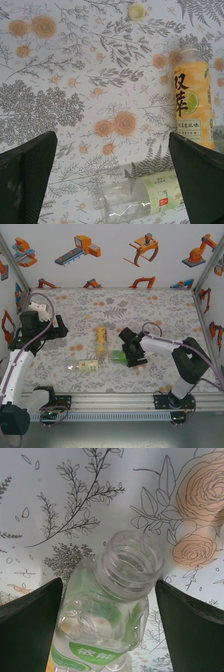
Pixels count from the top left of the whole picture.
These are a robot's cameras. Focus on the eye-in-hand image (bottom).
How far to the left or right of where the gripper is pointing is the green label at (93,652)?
left 10 mm
